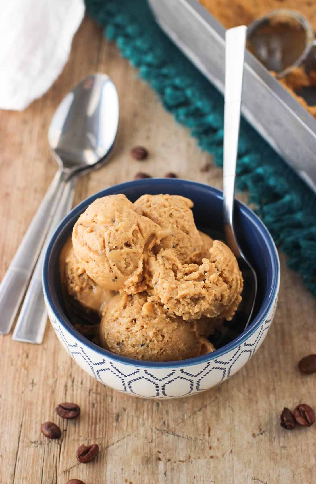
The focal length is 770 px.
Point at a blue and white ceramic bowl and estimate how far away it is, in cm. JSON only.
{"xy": [182, 370], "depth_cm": 35.9}
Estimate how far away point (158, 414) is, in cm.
41.1
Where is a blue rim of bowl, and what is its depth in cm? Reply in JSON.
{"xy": [179, 362], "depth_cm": 35.8}
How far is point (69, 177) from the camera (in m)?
0.511
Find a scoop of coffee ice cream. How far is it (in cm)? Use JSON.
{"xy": [149, 330], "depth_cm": 37.4}
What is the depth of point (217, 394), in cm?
42.0
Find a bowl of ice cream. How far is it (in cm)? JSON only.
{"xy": [156, 287], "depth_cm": 37.1}
